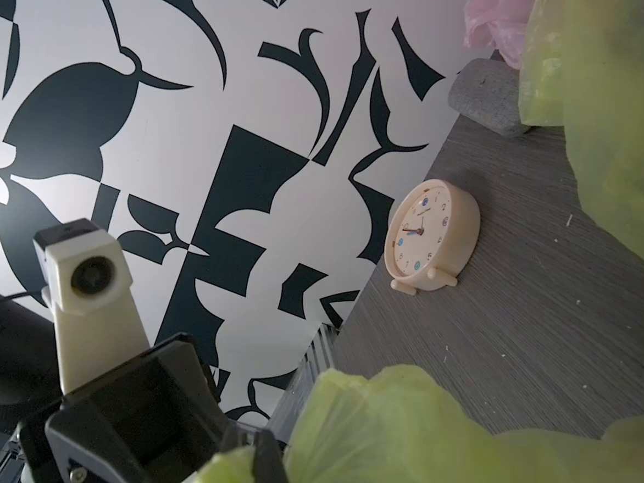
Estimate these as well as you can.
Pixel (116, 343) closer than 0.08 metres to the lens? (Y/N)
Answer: N
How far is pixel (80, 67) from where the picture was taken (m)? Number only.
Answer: 0.487
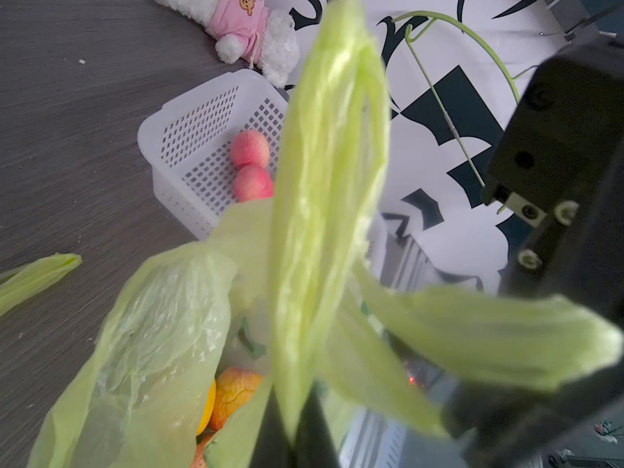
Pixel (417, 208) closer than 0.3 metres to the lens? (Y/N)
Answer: N
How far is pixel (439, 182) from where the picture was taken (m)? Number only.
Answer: 0.731
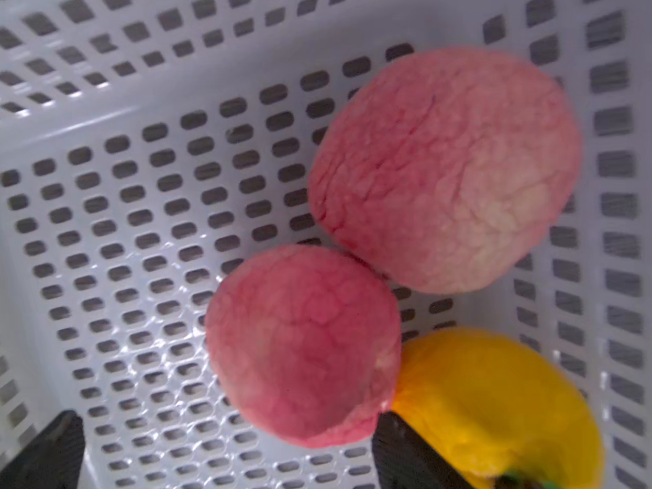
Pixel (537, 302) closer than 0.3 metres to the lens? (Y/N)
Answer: Y
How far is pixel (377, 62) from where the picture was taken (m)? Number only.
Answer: 0.134
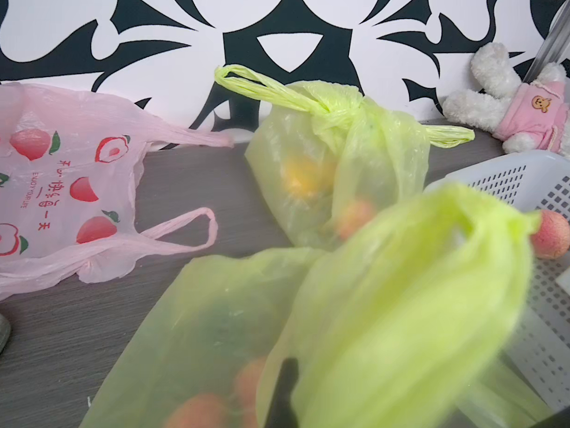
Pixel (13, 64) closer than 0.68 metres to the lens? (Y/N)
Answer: Y
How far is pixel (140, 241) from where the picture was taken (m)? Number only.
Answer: 0.411
